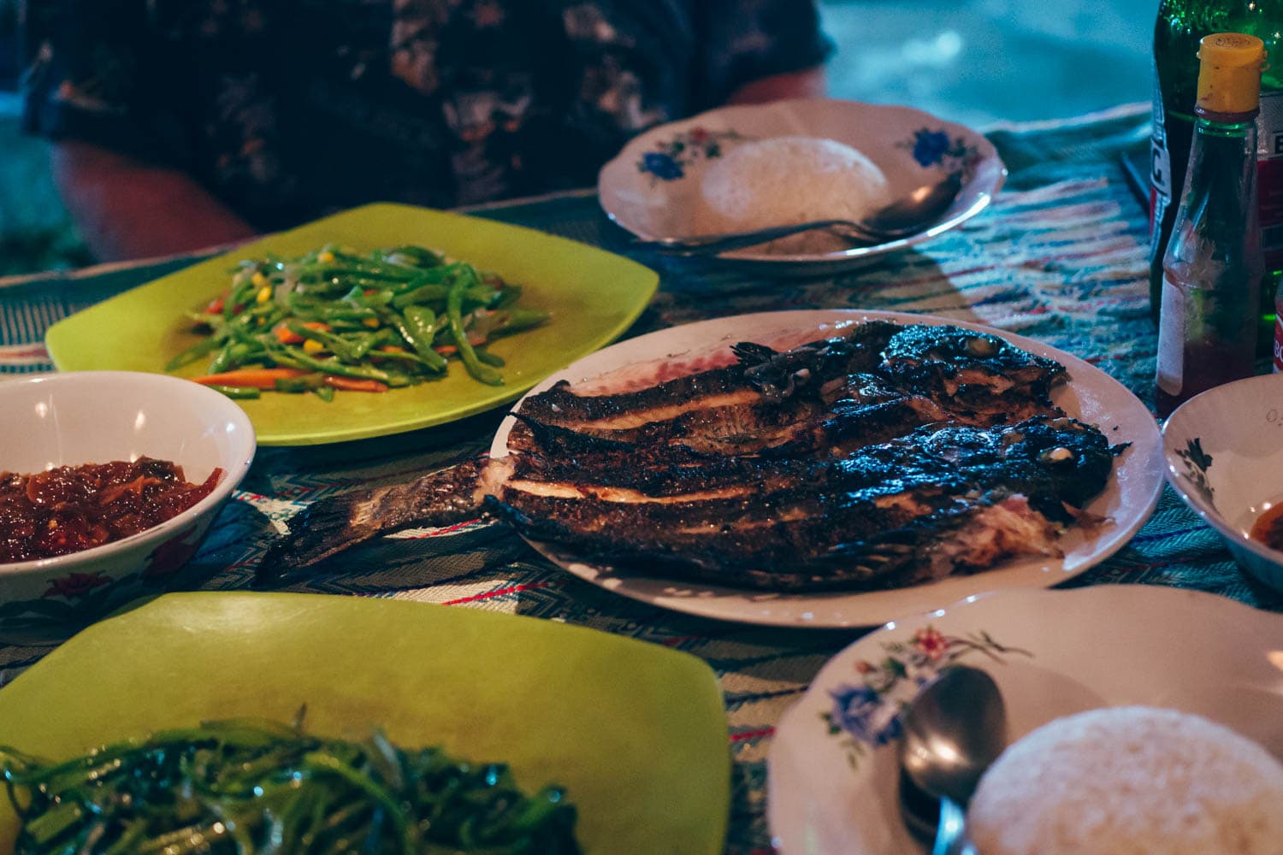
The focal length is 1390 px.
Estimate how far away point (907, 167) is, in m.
0.82
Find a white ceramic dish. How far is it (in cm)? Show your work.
Position in the image: (895, 601)
Edge pixels: (495, 442), (1157, 498)
Apparent span = √((1157 - 495)² + (498 - 442)²) = 664 px
Actual span ≈ 25.6 cm
Distance = focal length × actual span / apparent span = 1390 × 25.6 / 664 = 53.6 cm
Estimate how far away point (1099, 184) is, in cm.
83.4
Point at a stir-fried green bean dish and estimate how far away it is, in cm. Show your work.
Position in the image: (353, 322)
Edge pixels: (166, 366), (546, 315)
Apparent span = √((546 - 166)² + (366 - 315)²) = 383 px
Actual span ≈ 19.7 cm
Distance = focal length × actual span / apparent span = 1390 × 19.7 / 383 = 71.5 cm
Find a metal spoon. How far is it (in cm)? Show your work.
Position in the image: (861, 231)
Edge pixels: (635, 246), (956, 197)
Apparent span = √((956 - 635)² + (246 - 197)²) = 325 px
Actual span ≈ 17.5 cm
Distance = focal length × actual span / apparent span = 1390 × 17.5 / 325 = 74.8 cm
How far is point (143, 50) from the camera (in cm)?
97.2
